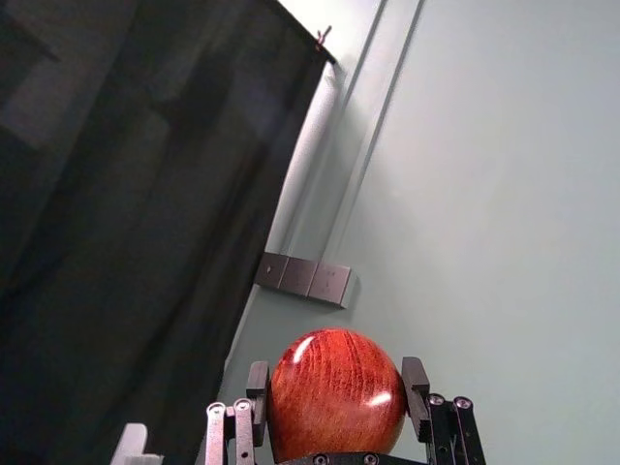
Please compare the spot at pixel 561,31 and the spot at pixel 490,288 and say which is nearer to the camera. spot at pixel 490,288
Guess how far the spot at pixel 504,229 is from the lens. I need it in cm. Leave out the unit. 75.2
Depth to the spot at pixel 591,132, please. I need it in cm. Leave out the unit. 73.9
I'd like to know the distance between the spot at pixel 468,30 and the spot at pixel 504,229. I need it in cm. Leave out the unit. 58.9
